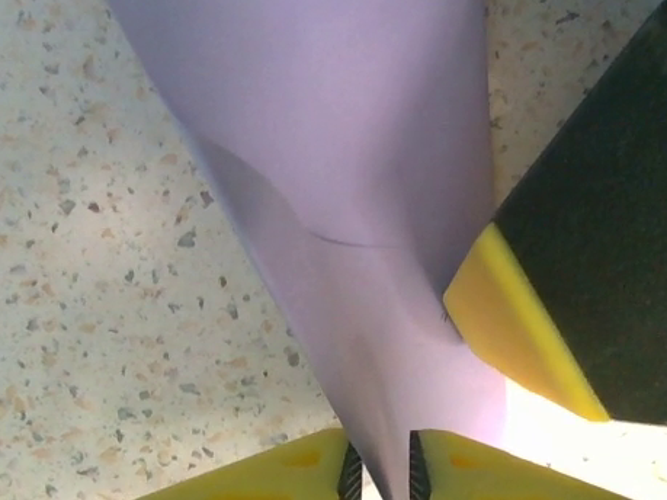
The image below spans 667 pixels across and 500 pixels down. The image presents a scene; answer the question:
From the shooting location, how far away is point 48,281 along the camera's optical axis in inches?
5.02

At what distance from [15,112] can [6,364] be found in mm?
55

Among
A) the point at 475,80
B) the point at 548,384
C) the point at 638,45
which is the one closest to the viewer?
the point at 638,45

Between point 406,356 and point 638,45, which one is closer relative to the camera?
point 638,45

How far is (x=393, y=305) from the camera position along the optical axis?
124 mm

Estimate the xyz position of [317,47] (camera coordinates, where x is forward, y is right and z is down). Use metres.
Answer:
(0.123, -0.003, -0.044)

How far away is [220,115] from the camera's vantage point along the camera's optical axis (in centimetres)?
12.5

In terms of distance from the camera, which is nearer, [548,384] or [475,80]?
[548,384]

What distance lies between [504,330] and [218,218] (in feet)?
0.216

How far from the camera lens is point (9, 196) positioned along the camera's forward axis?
12.7 centimetres

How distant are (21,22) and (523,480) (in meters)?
0.132

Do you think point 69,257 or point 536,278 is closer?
point 536,278

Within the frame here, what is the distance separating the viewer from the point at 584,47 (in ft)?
0.400

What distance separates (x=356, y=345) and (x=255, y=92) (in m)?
0.059

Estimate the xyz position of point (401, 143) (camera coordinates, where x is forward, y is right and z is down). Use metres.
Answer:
(0.123, 0.015, -0.023)

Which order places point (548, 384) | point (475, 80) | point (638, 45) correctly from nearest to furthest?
point (638, 45), point (548, 384), point (475, 80)

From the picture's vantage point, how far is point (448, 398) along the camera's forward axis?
12.4 centimetres

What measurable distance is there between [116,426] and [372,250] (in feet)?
0.224

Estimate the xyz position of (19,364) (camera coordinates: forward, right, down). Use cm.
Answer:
(12.8, -6.8, 2.5)

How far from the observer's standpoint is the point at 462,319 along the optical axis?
111 millimetres

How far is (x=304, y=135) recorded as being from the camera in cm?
12.4

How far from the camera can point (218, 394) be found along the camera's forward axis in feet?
0.417

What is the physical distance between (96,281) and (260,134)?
48 millimetres
